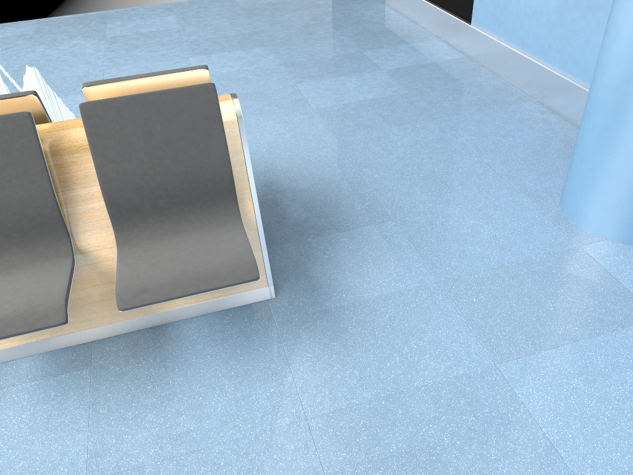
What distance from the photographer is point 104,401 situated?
2.01 metres

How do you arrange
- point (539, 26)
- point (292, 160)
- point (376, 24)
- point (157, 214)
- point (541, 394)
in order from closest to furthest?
point (541, 394) → point (157, 214) → point (292, 160) → point (539, 26) → point (376, 24)

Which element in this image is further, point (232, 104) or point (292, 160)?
point (292, 160)

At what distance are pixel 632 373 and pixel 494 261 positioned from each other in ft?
2.41

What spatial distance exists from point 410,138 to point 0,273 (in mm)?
2439

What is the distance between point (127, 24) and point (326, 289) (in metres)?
4.75

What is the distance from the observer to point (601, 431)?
1816 mm

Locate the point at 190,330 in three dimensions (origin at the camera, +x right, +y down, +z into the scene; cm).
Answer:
(-52, 39, 227)

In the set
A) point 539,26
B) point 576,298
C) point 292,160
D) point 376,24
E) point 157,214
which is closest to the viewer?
point 157,214

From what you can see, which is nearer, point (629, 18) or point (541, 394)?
point (541, 394)

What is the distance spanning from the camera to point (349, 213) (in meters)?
2.89

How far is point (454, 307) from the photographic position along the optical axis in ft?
7.55

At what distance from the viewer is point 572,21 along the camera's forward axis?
343 cm

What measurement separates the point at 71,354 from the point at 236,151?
1.05 metres

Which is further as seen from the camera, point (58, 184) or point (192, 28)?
point (192, 28)

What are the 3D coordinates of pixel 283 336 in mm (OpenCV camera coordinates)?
(-134, 400, 2222)

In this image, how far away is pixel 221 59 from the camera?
4.87 metres

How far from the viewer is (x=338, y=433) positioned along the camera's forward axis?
1.86 metres

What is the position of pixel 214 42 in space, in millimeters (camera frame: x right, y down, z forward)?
(-981, -1870, 5256)

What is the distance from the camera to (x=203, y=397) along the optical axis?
6.56 feet

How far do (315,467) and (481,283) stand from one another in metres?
1.11

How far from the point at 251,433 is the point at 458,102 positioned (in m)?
2.88

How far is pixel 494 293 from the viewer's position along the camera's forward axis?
2.36m
